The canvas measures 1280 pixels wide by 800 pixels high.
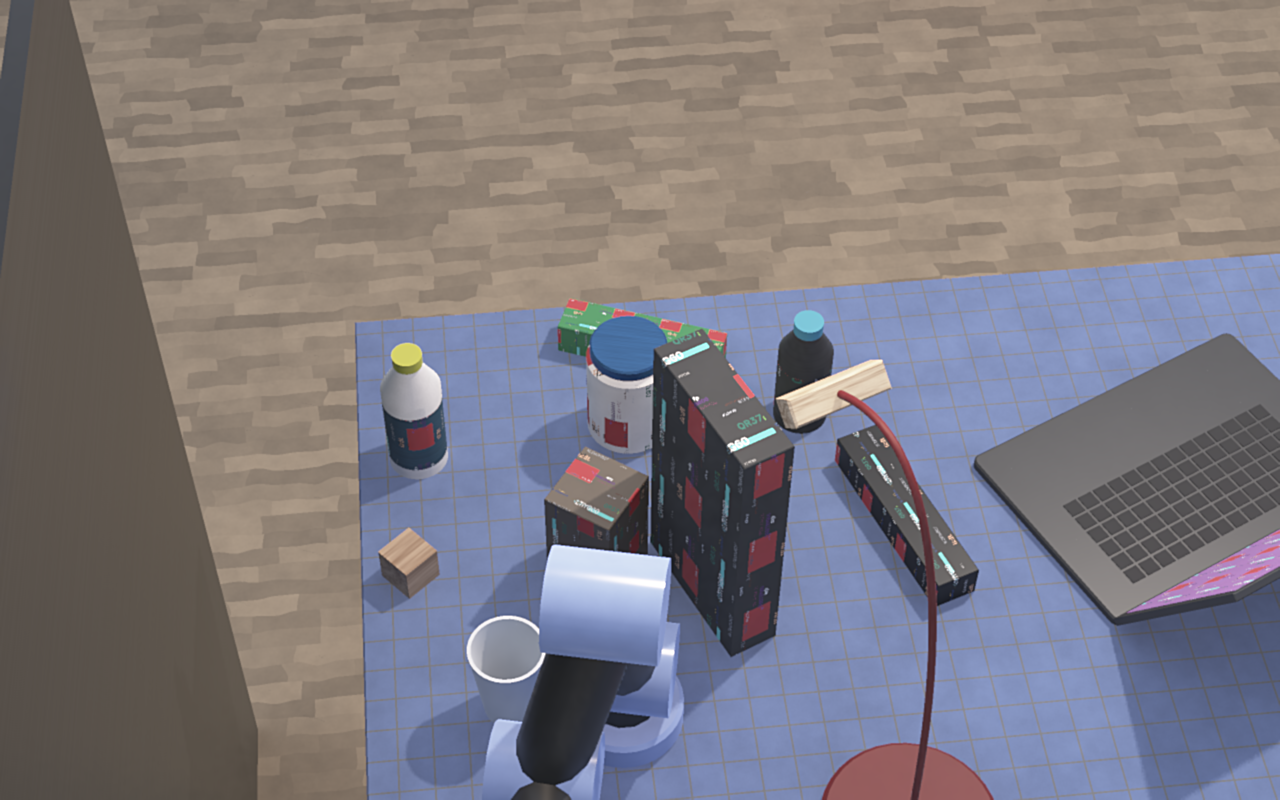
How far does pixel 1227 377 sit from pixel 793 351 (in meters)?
0.487

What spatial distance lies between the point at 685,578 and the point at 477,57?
2001mm

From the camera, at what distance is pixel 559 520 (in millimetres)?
1976

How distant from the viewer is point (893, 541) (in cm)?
208.2

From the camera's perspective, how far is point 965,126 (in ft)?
12.209

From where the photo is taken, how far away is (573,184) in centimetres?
362.0

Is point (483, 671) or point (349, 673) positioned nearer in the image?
point (483, 671)

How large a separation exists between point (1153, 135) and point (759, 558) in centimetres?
207.7

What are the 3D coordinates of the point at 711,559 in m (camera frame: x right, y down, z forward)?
(0.067, 0.149, 1.943)

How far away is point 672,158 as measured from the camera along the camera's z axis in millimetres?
3664

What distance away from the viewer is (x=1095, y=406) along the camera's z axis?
7.195 ft

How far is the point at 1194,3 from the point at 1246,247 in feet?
2.109

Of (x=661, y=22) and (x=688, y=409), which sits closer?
(x=688, y=409)

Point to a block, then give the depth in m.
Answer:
(409, 563), 2.023 m

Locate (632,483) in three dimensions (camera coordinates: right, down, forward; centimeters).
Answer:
(-0.7, 7.9, 197.6)

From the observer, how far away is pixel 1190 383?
87.17 inches

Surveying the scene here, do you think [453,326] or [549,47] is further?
[549,47]

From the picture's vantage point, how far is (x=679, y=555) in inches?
79.65

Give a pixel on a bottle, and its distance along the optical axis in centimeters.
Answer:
[802,362], 210.2 centimeters
